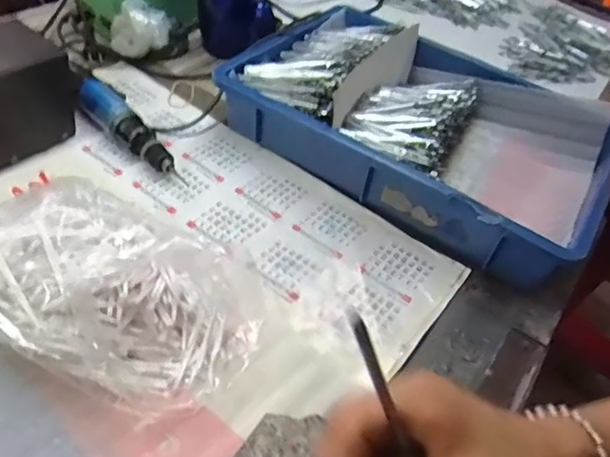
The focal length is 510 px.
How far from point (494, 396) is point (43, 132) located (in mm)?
540

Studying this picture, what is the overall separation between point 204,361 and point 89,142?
1.046 feet

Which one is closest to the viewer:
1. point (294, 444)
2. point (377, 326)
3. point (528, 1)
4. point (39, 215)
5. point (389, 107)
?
point (294, 444)

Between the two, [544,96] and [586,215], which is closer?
[586,215]

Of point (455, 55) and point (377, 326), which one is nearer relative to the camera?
point (377, 326)

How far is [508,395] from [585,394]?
2.764 ft

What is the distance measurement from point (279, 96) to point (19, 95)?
0.288 metres

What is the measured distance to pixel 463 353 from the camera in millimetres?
457

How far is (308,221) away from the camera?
55.2 cm

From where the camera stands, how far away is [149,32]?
68.9 cm

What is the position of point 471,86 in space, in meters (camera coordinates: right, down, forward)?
(0.225, -0.192, 0.699)

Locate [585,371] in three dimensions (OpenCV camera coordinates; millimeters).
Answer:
(604, 308, 1090)

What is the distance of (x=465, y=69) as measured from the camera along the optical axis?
0.701 metres

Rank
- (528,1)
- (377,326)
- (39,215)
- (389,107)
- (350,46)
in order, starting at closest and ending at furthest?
(39,215) < (377,326) < (389,107) < (350,46) < (528,1)

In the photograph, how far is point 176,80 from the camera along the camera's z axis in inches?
27.61

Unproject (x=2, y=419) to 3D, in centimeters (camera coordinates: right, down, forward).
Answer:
(-21.9, 13.8, 37.2)

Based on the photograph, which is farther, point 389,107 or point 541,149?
point 541,149

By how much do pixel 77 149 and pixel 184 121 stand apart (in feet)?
0.433

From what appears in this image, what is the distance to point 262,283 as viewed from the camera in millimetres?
486

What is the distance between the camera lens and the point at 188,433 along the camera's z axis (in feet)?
1.240

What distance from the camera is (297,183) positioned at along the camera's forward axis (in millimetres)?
594

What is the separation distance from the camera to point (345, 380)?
0.421 metres

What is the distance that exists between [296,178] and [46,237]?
28.7 cm
